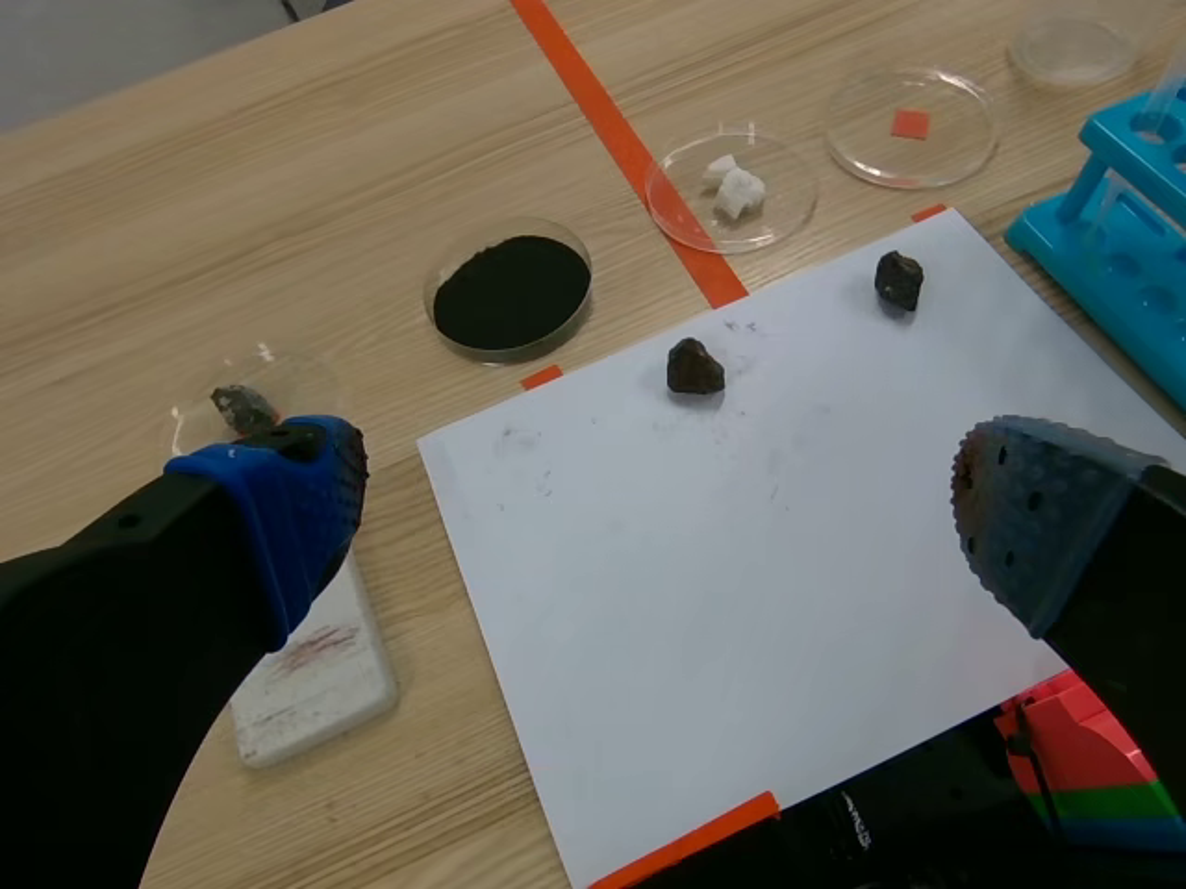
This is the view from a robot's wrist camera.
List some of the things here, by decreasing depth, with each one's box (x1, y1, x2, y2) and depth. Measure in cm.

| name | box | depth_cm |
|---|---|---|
| red square piece | [891, 109, 930, 141] | 41.1 |
| petri dish | [826, 69, 997, 189] | 40.9 |
| petri dish | [647, 122, 817, 254] | 40.3 |
| white rock | [702, 154, 738, 189] | 39.7 |
| petri dish | [424, 217, 591, 365] | 38.7 |
| black powder | [434, 235, 591, 350] | 38.6 |
| white rock | [713, 167, 765, 220] | 38.4 |
| petri dish | [163, 343, 345, 457] | 38.1 |
| dark brown rock | [209, 385, 280, 437] | 35.2 |
| dark brown rock | [875, 252, 925, 311] | 34.0 |
| dark brown rock | [667, 337, 725, 394] | 33.2 |
| blue test tube rack | [1006, 89, 1186, 409] | 32.9 |
| white paper sheet | [421, 211, 1186, 885] | 30.5 |

